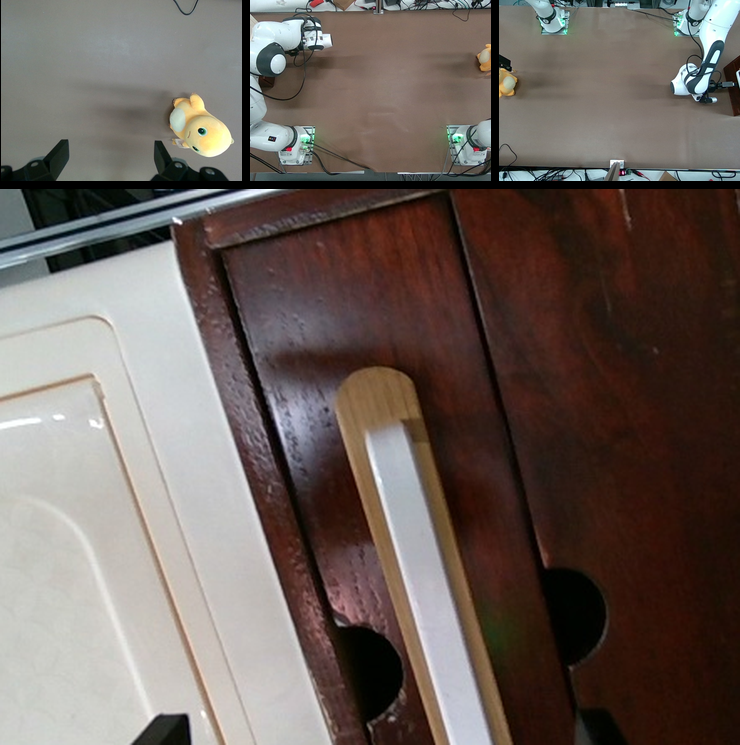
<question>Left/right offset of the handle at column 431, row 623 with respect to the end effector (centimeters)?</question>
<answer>Right 1.4 cm.</answer>
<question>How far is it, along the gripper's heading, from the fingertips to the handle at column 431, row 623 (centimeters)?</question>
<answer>4.8 cm.</answer>
